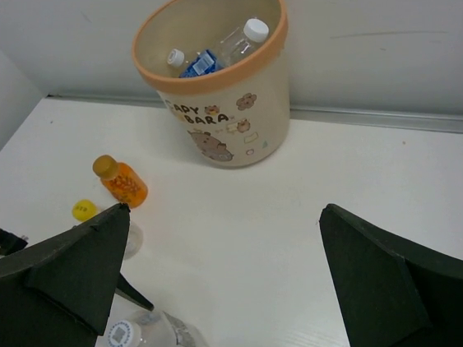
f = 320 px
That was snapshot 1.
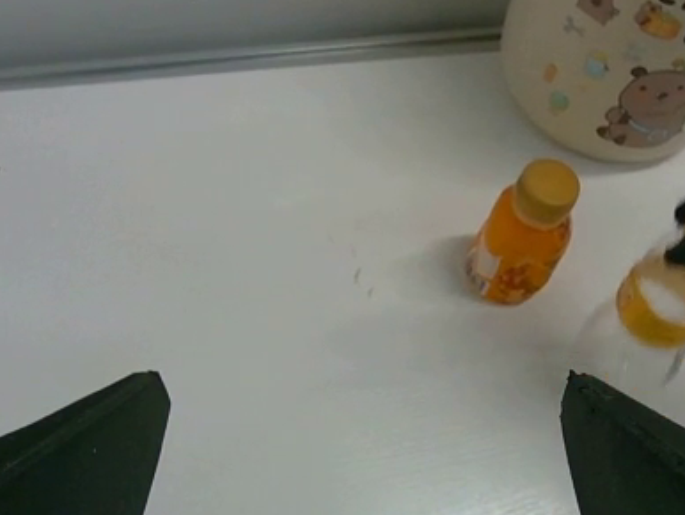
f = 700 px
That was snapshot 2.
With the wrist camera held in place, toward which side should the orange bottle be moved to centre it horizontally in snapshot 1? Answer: right
